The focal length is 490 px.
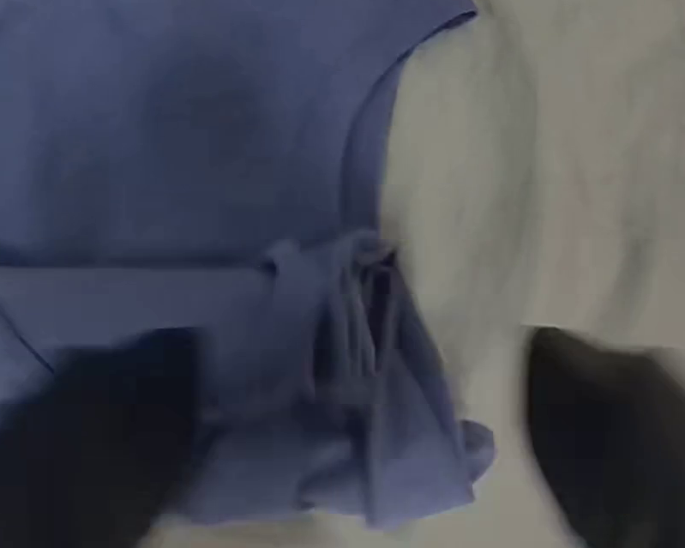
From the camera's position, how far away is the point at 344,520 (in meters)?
0.167

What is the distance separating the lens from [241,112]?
19.1cm

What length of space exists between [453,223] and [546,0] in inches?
5.23

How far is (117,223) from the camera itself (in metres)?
0.182

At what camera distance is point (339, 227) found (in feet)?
0.600

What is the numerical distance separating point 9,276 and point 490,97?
23.8 centimetres

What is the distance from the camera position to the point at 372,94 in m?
0.193

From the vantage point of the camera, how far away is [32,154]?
18.9cm

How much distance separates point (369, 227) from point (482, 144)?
0.196ft

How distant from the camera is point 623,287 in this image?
0.592 feet

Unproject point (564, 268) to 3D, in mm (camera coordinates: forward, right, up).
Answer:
(182, 87, -2)

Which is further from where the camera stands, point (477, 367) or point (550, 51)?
point (550, 51)

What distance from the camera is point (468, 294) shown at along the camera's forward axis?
0.181 m

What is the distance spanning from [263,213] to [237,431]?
8.9 cm

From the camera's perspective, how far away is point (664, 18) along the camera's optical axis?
0.670ft

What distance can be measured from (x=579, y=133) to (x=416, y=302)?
10.5cm

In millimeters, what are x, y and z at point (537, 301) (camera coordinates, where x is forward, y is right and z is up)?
(181, 74, -13)

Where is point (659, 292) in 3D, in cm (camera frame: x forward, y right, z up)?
(18.0, 13.2, -1.6)
